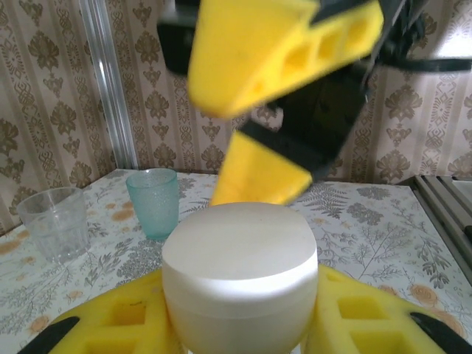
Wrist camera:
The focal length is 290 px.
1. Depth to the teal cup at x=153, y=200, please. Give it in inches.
It's roughly 16.6 in from the lens.
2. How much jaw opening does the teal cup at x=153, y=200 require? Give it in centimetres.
I'd say 6.7 cm.
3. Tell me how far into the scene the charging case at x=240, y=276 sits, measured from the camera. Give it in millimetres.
The charging case at x=240, y=276 sits about 57 mm away.
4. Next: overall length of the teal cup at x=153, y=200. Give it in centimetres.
11.6 cm, roughly.
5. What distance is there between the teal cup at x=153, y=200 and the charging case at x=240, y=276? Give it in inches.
Approximately 15.2 in.
